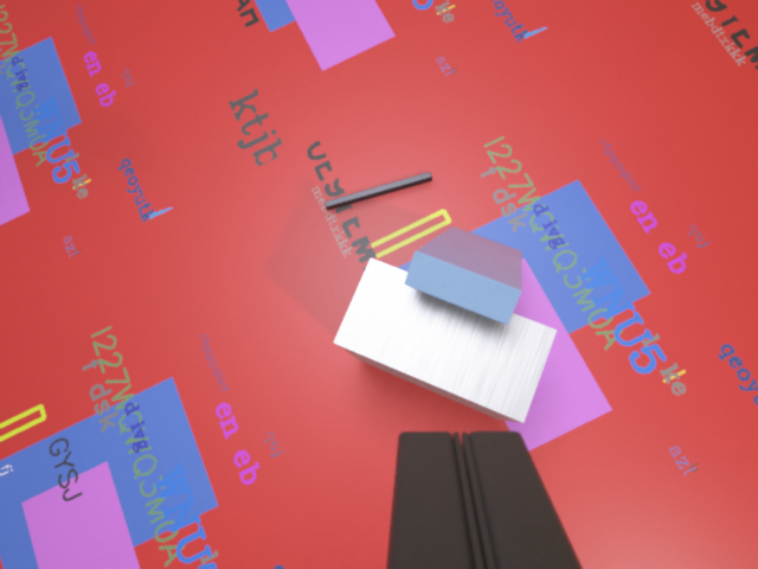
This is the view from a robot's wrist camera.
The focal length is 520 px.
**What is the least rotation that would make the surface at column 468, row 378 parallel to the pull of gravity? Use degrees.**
Around 90 degrees

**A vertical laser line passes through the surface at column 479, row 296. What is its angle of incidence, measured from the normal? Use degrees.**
Around 26 degrees

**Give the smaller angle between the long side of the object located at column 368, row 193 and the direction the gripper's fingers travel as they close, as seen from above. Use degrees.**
Around 15 degrees

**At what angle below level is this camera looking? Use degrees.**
Around 75 degrees

